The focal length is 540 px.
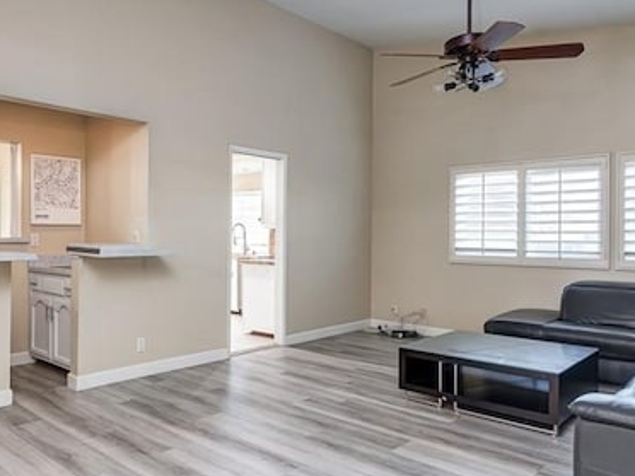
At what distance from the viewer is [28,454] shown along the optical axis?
2928 millimetres

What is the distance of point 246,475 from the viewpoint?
113 inches

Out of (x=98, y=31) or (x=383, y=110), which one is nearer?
(x=98, y=31)

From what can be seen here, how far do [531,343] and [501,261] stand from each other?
6.88 ft

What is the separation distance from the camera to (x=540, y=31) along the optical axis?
616 cm

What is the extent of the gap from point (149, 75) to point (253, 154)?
146 centimetres

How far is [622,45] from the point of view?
5.91 m

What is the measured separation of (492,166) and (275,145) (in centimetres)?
251

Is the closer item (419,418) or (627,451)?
(627,451)

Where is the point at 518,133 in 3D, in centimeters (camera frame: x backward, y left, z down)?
(-643, -217, -116)

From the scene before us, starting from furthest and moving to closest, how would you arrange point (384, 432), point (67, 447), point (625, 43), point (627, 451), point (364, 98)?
point (364, 98), point (625, 43), point (384, 432), point (67, 447), point (627, 451)

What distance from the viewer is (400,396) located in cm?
441

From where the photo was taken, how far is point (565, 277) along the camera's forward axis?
6166mm

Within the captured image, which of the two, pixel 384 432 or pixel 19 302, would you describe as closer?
pixel 384 432

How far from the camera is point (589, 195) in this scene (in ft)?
19.8

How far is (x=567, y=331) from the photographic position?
16.3 ft

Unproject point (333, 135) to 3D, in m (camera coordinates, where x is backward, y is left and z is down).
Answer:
(-6.79, -0.17, -1.26)

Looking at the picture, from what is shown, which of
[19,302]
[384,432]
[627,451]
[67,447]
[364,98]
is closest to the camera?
[627,451]

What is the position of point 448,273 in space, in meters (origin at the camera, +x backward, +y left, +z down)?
(-6.88, -1.53, 0.43)

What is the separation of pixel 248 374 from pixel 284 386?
18.6 inches

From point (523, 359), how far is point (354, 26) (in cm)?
423

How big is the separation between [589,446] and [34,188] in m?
4.78

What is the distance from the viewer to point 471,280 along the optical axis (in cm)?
672
